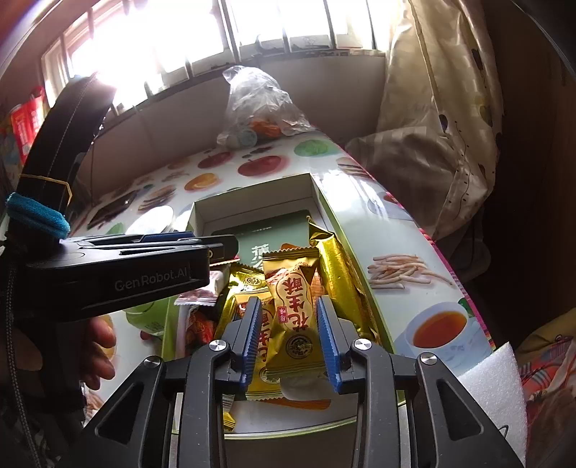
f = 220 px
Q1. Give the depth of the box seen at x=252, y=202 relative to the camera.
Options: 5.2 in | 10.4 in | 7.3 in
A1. 10.4 in

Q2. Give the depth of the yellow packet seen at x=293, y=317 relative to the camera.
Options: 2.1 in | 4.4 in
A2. 4.4 in

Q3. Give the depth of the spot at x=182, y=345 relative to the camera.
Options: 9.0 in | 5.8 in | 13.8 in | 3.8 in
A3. 5.8 in

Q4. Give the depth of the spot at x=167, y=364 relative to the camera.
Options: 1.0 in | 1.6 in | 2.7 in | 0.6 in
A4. 2.7 in

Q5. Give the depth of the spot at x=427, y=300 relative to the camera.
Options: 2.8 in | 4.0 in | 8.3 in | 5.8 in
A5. 5.8 in

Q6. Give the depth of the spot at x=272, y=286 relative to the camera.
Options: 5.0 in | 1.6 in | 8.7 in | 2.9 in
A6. 5.0 in

